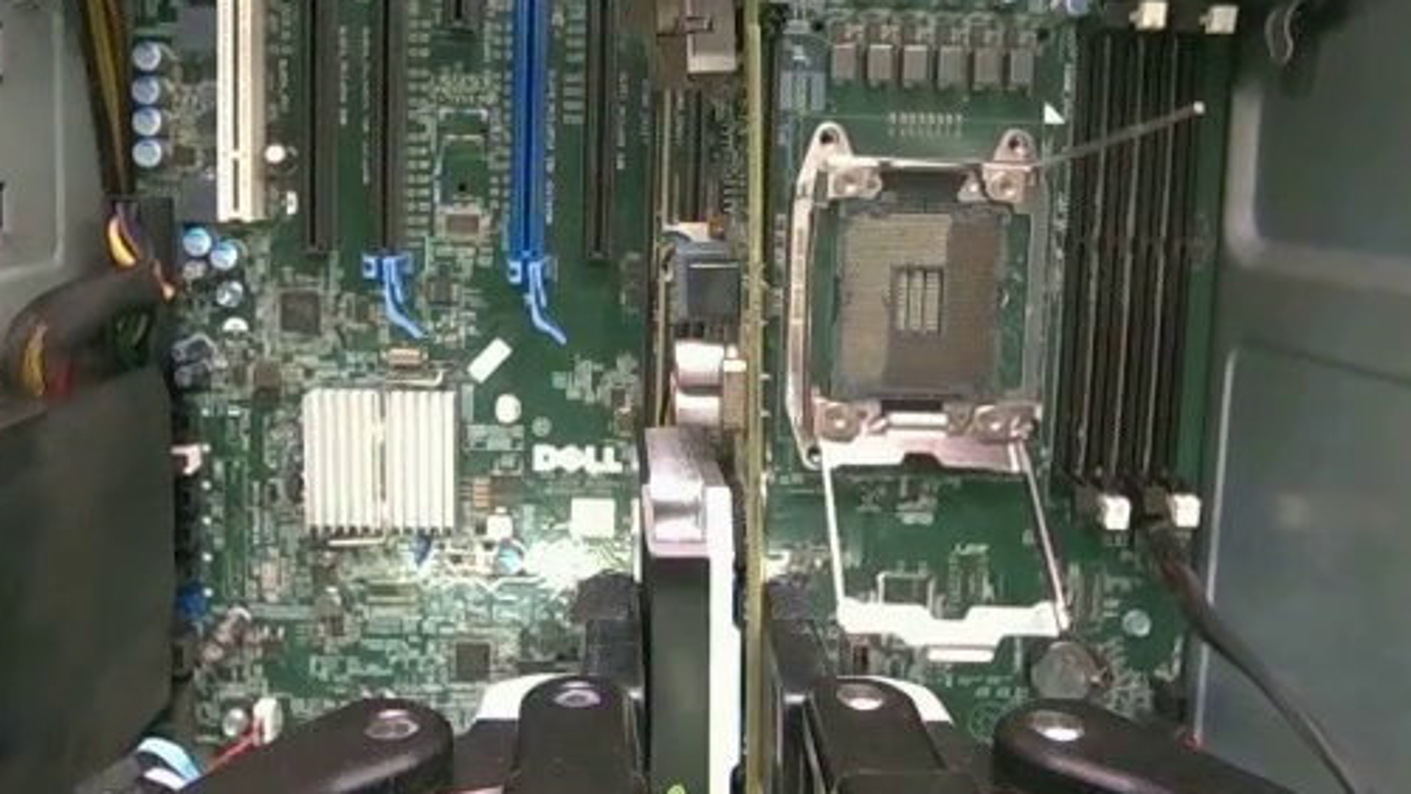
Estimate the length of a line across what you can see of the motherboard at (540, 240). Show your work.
Physical size ≈ 30.6 cm
Edge pixels: (177, 254), (1213, 216)
Size in pixels = √((1213 − 177)² + (254 − 216)²) = 1037 px
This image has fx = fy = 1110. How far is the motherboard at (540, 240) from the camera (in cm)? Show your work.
Depth = focal length × physical size / size in pixels = 1110 × 30.6 / 1037 = 32.8 cm
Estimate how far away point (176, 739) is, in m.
0.34
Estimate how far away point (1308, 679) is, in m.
0.29
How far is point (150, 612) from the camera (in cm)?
29.3
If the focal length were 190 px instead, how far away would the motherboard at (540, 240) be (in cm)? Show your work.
Depth = focal length × physical size / size in pixels = 190 × 30.6 / 1037 = 5.6 cm
